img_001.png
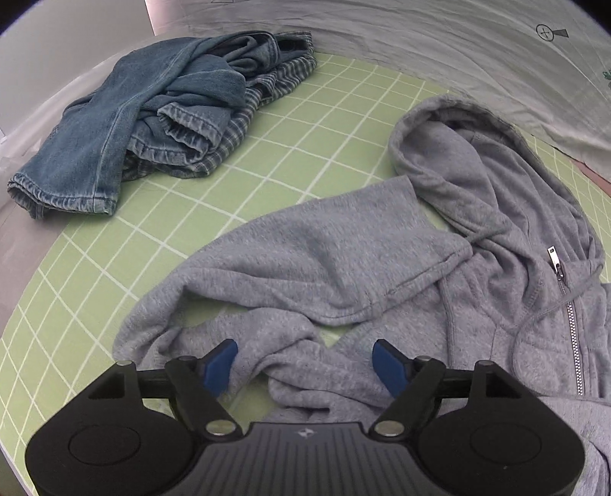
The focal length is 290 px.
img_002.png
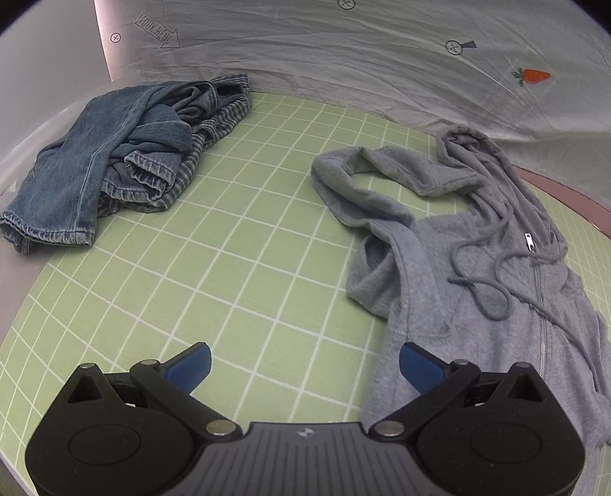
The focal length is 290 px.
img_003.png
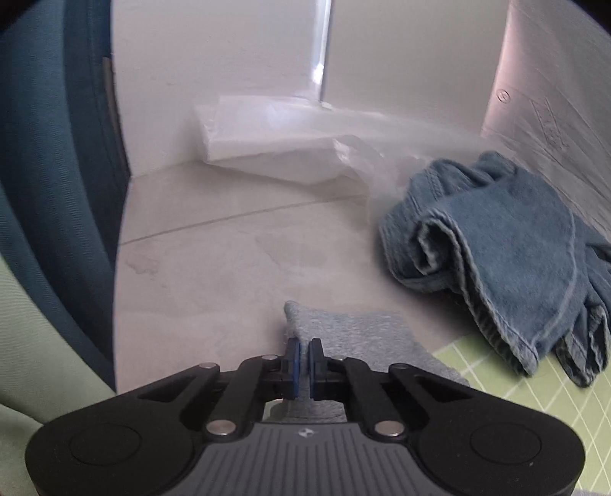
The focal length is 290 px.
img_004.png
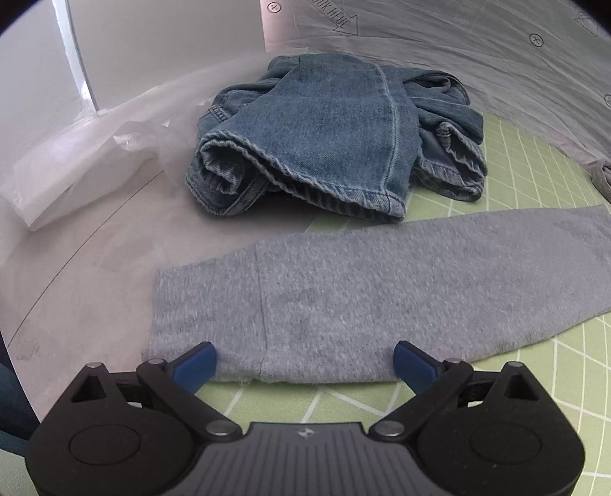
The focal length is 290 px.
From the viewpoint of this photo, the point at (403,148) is 20 cm away.
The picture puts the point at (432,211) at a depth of 22 cm.
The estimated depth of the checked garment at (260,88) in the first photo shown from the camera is 26 cm.
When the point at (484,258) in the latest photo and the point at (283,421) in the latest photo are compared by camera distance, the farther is the point at (484,258) in the latest photo.
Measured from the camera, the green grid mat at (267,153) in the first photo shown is 25 cm away.
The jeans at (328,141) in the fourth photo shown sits 20 cm from the camera.
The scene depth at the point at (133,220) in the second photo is 28 cm.
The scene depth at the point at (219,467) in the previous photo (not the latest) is 5 cm.
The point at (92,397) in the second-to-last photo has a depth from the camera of 13 cm.
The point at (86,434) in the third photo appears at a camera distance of 5 cm.
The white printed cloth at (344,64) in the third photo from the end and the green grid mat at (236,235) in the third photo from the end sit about 39 cm from each other.
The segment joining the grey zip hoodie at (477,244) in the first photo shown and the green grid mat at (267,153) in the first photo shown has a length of 20 cm.
